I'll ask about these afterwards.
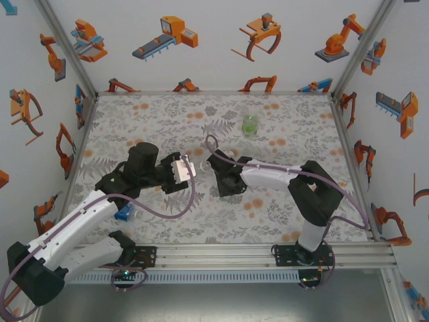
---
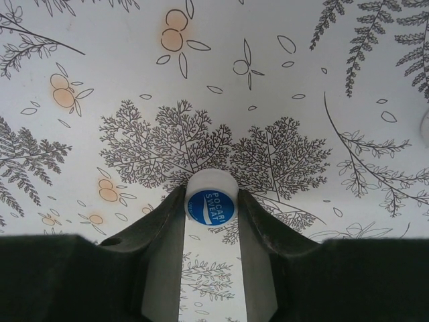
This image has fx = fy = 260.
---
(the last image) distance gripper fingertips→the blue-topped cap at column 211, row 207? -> 12 millimetres
